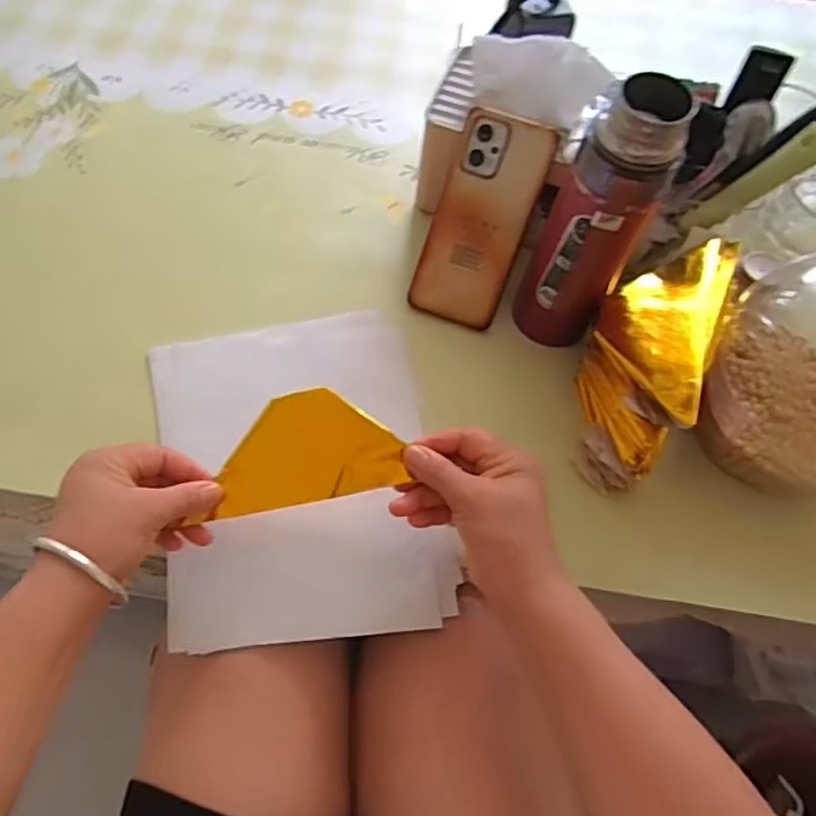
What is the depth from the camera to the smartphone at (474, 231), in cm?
55.4
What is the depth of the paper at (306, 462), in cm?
46.5
